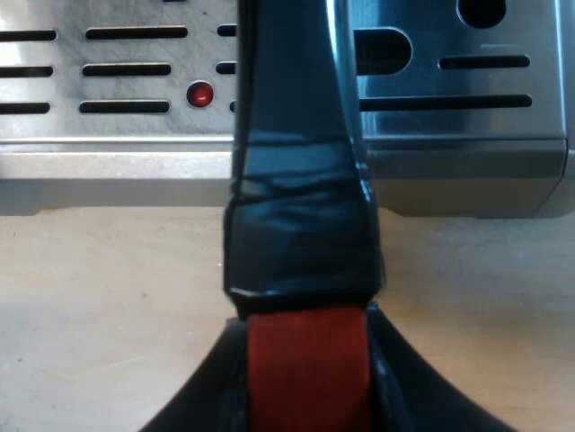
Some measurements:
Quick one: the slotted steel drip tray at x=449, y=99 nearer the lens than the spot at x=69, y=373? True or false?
true

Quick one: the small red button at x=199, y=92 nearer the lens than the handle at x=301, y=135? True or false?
false

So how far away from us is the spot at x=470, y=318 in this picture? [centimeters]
25.5 cm

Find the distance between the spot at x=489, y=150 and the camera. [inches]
8.2 in

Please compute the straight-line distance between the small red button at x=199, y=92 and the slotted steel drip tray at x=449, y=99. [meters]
0.098 m

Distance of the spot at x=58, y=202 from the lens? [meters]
0.243 m

